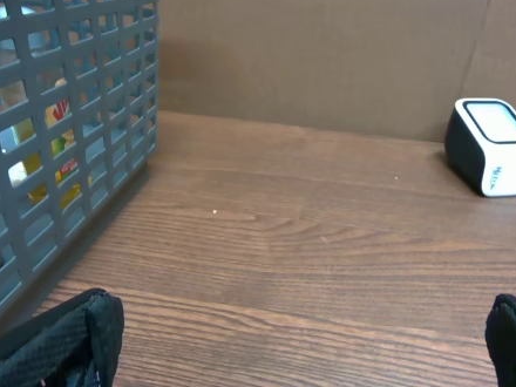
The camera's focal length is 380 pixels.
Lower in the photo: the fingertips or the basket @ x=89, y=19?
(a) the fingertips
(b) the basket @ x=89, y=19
a
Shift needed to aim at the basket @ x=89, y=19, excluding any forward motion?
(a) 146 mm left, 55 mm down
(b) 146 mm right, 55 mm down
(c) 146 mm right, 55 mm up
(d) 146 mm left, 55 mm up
d
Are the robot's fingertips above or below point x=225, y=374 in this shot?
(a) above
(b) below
a
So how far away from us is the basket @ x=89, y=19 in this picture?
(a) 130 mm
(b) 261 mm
b
